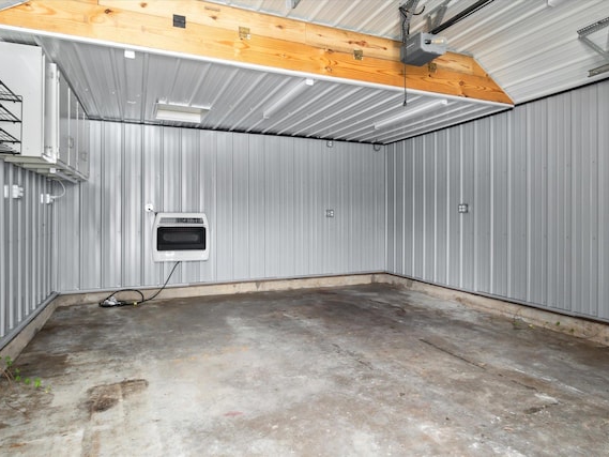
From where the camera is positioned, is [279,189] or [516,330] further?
[279,189]

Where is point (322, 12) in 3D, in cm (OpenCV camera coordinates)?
(18, -213, 374)

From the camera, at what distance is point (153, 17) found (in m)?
3.38

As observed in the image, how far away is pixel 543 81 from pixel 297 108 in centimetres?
307

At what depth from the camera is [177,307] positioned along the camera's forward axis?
5.67m

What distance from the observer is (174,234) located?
613 centimetres

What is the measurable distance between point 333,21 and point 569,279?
13.4 feet

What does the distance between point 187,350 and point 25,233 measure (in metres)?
2.16

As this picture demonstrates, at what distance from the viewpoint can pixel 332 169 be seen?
25.2 ft

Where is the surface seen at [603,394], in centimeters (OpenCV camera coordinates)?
(233, 130, 298)

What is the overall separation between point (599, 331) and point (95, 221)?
271 inches

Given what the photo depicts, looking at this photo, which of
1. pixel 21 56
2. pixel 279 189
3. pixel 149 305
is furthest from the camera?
pixel 279 189

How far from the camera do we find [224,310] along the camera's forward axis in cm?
552

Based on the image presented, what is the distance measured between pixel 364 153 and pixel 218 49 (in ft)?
15.9

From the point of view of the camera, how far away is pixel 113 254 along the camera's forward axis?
6002 millimetres

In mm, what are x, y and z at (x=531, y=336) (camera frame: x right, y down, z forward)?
(2642, 1259, 4442)

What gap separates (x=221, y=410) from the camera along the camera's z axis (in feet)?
8.78

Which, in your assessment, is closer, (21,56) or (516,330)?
(21,56)

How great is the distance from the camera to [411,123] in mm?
6164

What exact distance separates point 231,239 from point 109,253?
1.95m

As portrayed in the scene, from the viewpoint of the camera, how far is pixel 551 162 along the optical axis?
481cm

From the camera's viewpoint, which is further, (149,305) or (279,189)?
(279,189)

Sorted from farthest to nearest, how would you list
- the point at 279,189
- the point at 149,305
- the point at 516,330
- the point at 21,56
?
the point at 279,189, the point at 149,305, the point at 516,330, the point at 21,56
